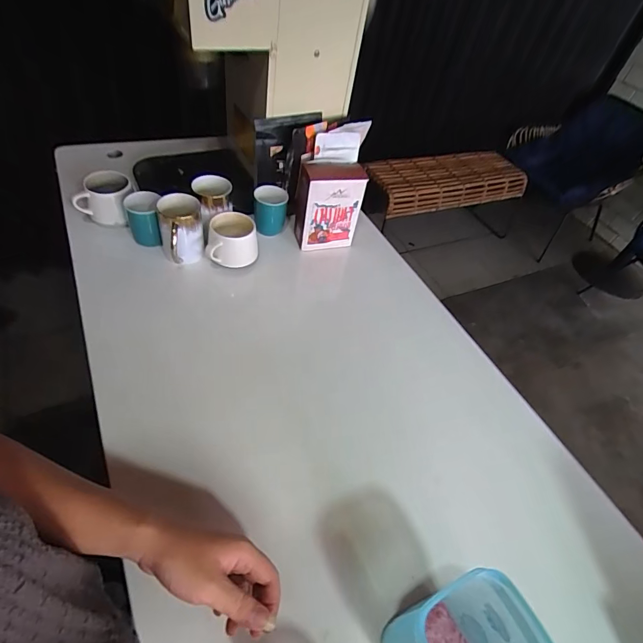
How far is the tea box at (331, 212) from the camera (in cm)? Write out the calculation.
Opposite edges: (330, 162), (330, 248)
True span ≈ 16.7 cm
Span in the image = 248 − 162 = 86 px
Focal length ≈ 400 px
Depth = focal length × true span / span in the image = 400 × 16.7 / 86 = 77.7 cm
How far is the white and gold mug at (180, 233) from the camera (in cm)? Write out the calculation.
Opposite edges: (177, 193), (184, 264)
True span ≈ 12.7 cm
Span in the image = √((184 − 177)² + (264 − 193)²) = 71 px
Depth = focal length × true span / span in the image = 400 × 12.7 / 71 = 71.5 cm
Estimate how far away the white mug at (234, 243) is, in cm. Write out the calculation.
Opposite edges: (231, 211), (231, 268)
True span ≈ 10.4 cm
Span in the image = 268 − 211 = 57 px
Depth = focal length × true span / span in the image = 400 × 10.4 / 57 = 73.0 cm
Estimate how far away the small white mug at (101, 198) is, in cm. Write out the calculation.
Opposite edges: (72, 198), (124, 198)
True span ≈ 9.9 cm
Span in the image = 124 − 72 = 52 px
Depth = focal length × true span / span in the image = 400 × 9.9 / 52 = 76.2 cm
